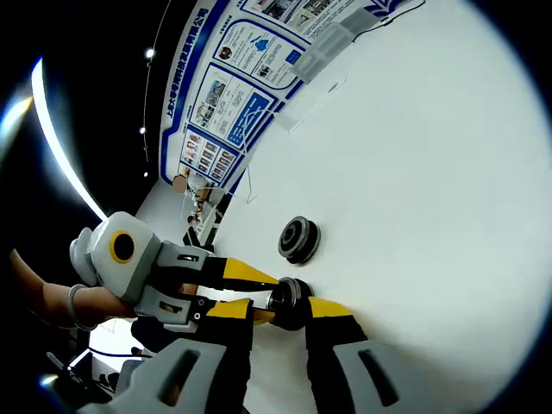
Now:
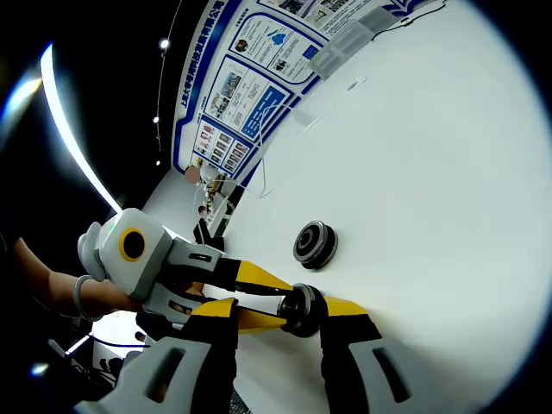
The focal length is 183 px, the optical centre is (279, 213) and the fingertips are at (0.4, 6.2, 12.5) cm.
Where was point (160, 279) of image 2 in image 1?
[151, 281]
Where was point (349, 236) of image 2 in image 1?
[331, 229]
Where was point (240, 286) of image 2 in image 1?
[228, 284]
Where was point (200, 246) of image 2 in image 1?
[188, 247]
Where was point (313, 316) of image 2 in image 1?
[299, 310]
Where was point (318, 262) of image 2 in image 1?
[302, 256]
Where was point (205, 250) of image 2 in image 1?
[193, 251]
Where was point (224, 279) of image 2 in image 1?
[212, 277]
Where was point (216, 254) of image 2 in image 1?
[203, 253]
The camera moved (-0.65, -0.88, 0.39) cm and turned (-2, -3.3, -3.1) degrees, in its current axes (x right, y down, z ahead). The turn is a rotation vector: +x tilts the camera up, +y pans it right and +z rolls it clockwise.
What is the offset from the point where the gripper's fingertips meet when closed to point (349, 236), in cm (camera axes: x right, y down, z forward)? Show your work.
Same point in image 1: (331, 229)
Lens distortion: too large to triangulate
Estimated depth ≈ 14.5 cm
Right of the camera ≈ 5.9 cm
Down from the camera ≈ 2.0 cm
From the fingertips = (right, down, depth) - fingertips = (5.9, 2.0, 14.5) - (0.4, 6.2, 12.5) = (5.5, -4.2, 2.0) cm
Would the fingertips close on that exact spot? no
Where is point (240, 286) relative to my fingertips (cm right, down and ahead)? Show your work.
Same point in image 1: (228, 284)
Lens distortion: small
Corrected for the turn = (228, 284) rotated by (2, 3.3, 3.1) degrees = (236, 273)
Disparity in y = 273 - 286 = -13 px
Pixels from centre = 273 - 213 = 60 px
Depth = (focal length · move down - pixels from centre · move ahead) / disparity = (183 · (-0.88) - 60 · 0.39) / (-13) = (-161.04 - 23.4) / (-13) = -184.44 / (-13) = 14.2 cm
Right of the camera ≈ -3.3 cm
Down from the camera ≈ 6.2 cm
From the fingertips = (right, down, depth) - fingertips = (-3.3, 6.2, 14.2) - (0.4, 6.2, 12.5) = (-3.7, 0.0, 1.7) cm
Would the fingertips close on that exact spot? no
